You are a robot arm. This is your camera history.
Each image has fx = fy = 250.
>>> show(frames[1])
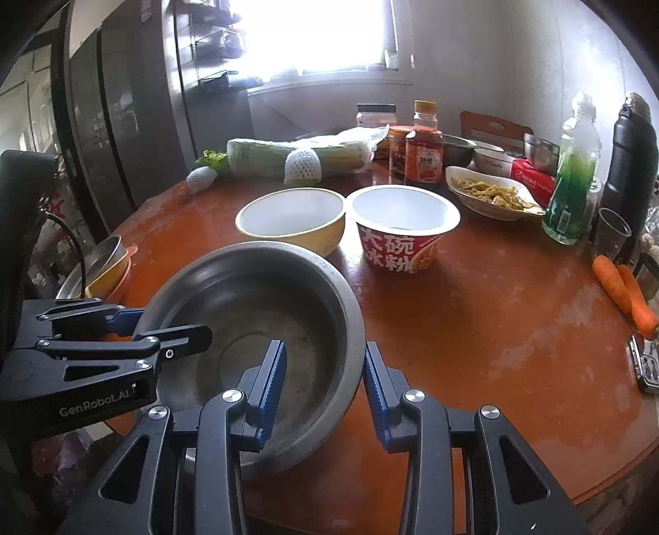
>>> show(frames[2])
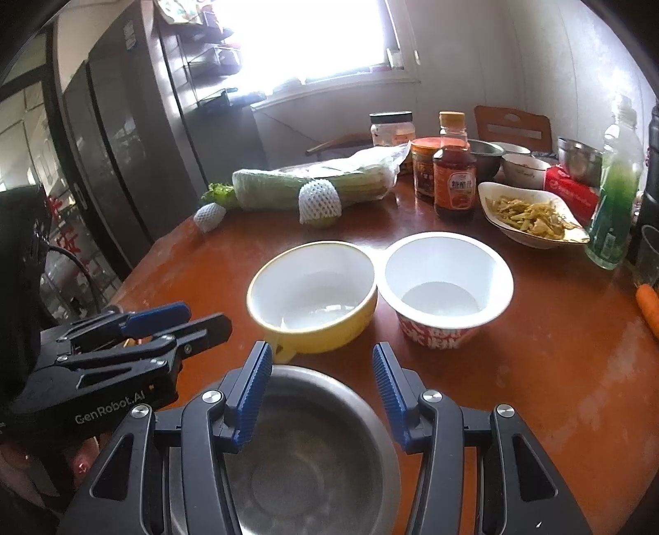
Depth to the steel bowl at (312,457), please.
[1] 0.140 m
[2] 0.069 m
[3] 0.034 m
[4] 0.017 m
[1] 0.140 m

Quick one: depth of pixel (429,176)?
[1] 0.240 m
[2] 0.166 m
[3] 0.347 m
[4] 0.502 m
[3] 0.347 m

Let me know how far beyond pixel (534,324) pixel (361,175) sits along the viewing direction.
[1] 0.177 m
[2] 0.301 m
[1] 0.177 m

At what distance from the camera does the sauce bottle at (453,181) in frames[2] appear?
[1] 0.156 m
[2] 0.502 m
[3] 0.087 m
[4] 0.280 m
[4] 0.280 m

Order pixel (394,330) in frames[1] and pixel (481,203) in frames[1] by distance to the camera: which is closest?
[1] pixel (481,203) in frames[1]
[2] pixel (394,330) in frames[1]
[2] pixel (394,330) in frames[1]

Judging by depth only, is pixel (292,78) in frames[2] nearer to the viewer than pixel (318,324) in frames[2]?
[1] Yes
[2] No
[2] No

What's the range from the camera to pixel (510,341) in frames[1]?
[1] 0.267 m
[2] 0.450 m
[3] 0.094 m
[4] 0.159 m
[4] 0.159 m

